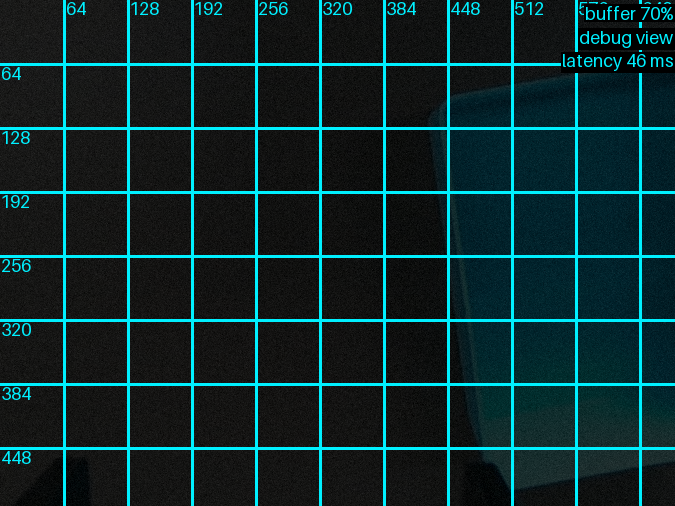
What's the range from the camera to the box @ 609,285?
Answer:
About 587 mm.
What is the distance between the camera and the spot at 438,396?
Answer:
About 602 mm.
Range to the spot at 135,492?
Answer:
About 607 mm.
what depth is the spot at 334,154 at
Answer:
About 553 mm.
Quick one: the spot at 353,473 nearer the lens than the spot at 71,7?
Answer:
No.
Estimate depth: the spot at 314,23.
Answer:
About 530 mm.
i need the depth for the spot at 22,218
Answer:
About 552 mm.
